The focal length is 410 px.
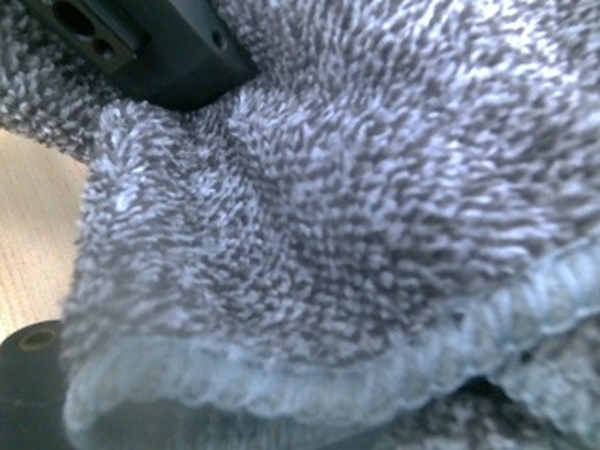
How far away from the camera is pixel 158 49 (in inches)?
2.61

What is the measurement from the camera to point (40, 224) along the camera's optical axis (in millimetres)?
117

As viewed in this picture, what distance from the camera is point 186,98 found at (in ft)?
0.23

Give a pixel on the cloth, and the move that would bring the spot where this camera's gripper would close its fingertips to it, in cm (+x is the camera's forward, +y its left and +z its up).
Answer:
(366, 188), offset (-5.8, -0.2, 1.1)

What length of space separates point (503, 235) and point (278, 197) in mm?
32

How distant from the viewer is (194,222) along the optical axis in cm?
6.0

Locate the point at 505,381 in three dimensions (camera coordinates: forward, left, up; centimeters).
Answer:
(4.3, -2.2, -1.6)

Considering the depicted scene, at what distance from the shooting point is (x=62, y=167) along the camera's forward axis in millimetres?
127

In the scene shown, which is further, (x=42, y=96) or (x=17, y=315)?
(x=17, y=315)

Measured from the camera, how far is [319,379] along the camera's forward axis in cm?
4.5

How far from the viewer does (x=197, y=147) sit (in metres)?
0.07

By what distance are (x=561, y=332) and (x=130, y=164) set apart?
0.191 ft

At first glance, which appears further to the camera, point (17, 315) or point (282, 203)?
point (17, 315)

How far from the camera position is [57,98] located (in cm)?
7.4

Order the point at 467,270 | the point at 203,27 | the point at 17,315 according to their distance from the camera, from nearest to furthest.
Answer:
1. the point at 467,270
2. the point at 203,27
3. the point at 17,315

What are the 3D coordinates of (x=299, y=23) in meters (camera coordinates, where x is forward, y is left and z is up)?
(0.061, 0.000, 0.030)

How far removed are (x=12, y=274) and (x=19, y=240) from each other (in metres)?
0.01

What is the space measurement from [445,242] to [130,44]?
2.22 inches
